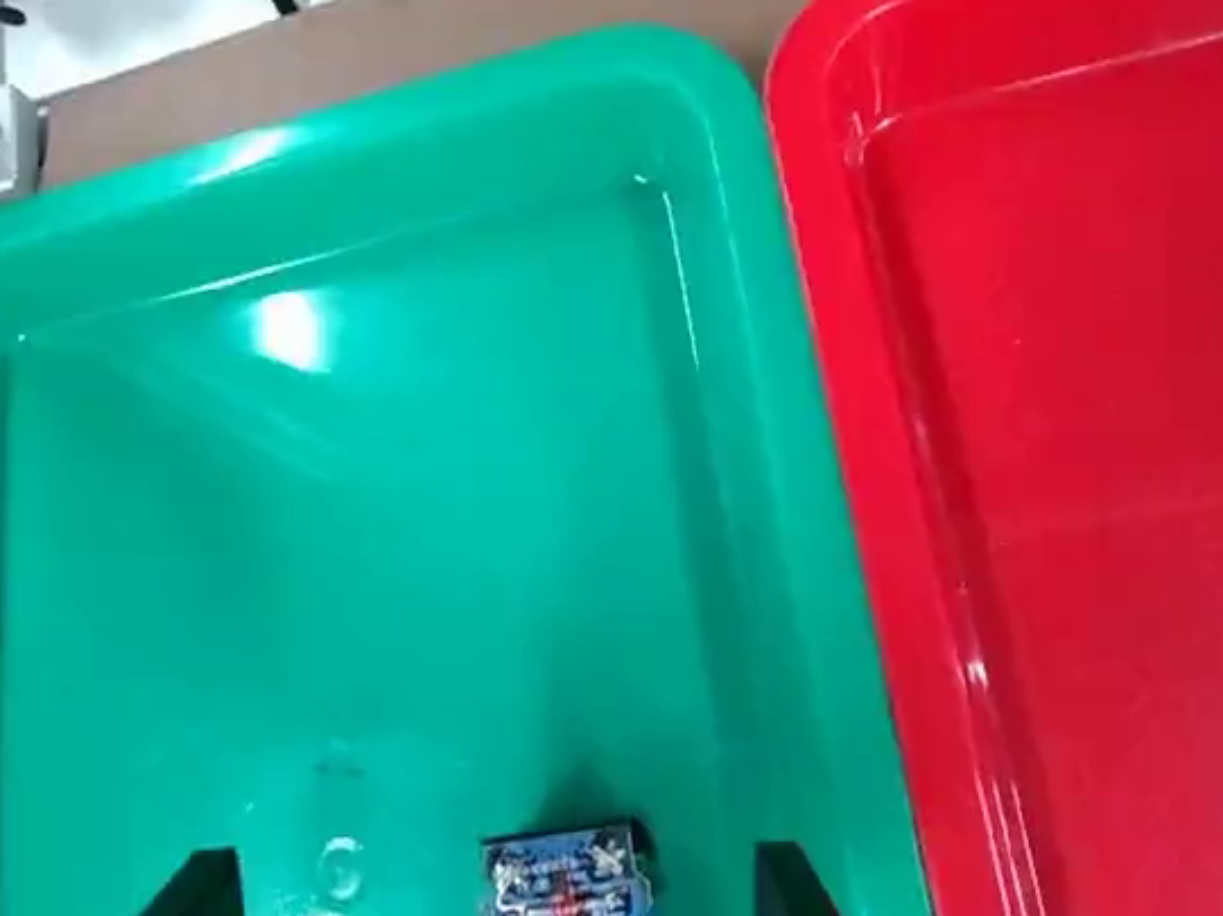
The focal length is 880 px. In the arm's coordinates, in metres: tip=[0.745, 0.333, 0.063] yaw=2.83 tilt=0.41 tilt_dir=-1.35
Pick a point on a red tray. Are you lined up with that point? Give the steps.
Red tray: pixel (1095, 453)
Going straight down, the gripper lands at: (548, 837)
Gap right in the picture ≈ 0.125 m
Gap up in the picture ≈ 0.082 m
Picture right, in the arm's axes = (cos(yaw), sin(yaw)) = (cos(2.83), sin(2.83)) = (-0.952, 0.307)
Picture up, in the arm's axes = (-sin(yaw), cos(yaw)) = (-0.307, -0.952)
Move = gap right × picture right + gap up × picture up = 0.125 × (-0.952, 0.307) + 0.082 × (-0.307, -0.952) = (-0.144, -0.040) m
New position = tip + move = (0.745, 0.333) + (-0.144, -0.040) = (0.601, 0.293) m
Length of the move = √((-0.144)² + (-0.040)²) = 0.149 m
Lined up (within 0.02 m)? 0.149 ≥ 0.02, so no
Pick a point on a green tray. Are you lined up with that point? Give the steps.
Green tray: pixel (102, 568)
Going straight down, the gripper lands at: (548, 837)
Gap right in the picture ≈ -0.136 m
Gap up in the picture ≈ 0.071 m
Picture right, in the arm's axes = (cos(yaw), sin(yaw)) = (cos(2.83), sin(2.83)) = (-0.952, 0.307)
Picture up, in the arm's axes = (-sin(yaw), cos(yaw)) = (-0.307, -0.952)
Move = gap right × picture right + gap up × picture up = -0.136 × (-0.952, 0.307) + 0.071 × (-0.307, -0.952) = (0.108, -0.109) m
New position = tip + move = (0.745, 0.333) + (0.108, -0.109) = (0.853, 0.224) m
Length of the move = √(0.108² + (-0.109)²) = 0.153 m
Lined up (within 0.02 m)? 0.153 ≥ 0.02, so no
